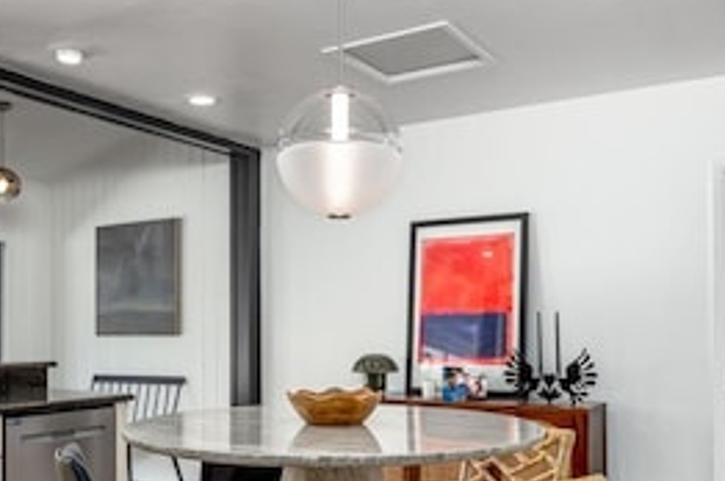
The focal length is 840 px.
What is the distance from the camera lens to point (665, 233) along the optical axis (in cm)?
446

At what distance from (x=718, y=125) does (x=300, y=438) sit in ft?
10.5

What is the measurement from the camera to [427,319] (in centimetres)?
500

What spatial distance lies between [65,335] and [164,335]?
1.19 m

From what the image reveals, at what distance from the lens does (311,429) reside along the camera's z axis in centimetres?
225

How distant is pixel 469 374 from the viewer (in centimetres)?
473

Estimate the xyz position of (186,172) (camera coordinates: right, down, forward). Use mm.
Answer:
(-1314, -494, 6200)

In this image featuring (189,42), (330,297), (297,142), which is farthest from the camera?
(330,297)

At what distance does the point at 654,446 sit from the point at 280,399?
7.58 ft

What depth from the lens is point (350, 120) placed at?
8.63ft

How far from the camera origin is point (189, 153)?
6.15 m

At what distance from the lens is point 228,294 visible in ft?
19.1

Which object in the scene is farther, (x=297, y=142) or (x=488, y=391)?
(x=488, y=391)

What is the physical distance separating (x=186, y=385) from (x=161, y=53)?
2926 millimetres

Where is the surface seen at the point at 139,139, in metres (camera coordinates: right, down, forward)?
(-1.67, -0.74, 6.21)

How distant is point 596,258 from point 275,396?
229cm

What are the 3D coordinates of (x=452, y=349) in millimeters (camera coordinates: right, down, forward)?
(510, 640, 4878)

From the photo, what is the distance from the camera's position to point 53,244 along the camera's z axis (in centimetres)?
693

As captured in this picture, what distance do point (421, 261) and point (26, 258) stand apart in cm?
356

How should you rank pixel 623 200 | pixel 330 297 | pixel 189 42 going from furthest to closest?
pixel 330 297 → pixel 623 200 → pixel 189 42

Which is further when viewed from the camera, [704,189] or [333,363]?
[333,363]

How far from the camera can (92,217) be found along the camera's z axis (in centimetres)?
672

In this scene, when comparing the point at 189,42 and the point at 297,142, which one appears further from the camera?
the point at 189,42
